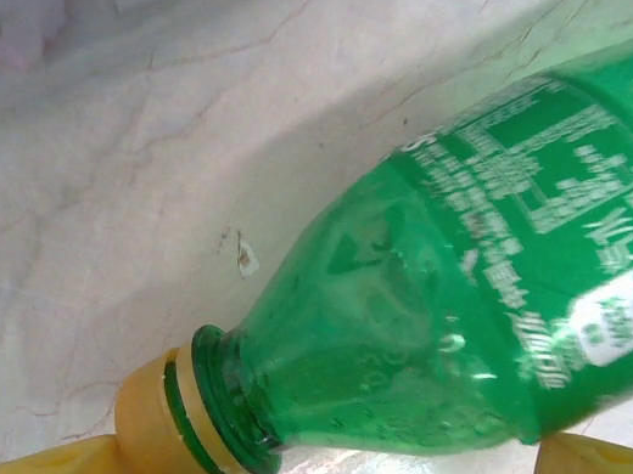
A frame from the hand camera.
With x set to the yellow cap at pixel (160, 443)'s center column, would img[:, x:] contain the green bottle at pixel (522, 272)'s center?
Yes

Starting at the yellow cap at pixel (160, 443) in the picture, which horizontal direction leads toward the green bottle at pixel (522, 272), right or left?
Right

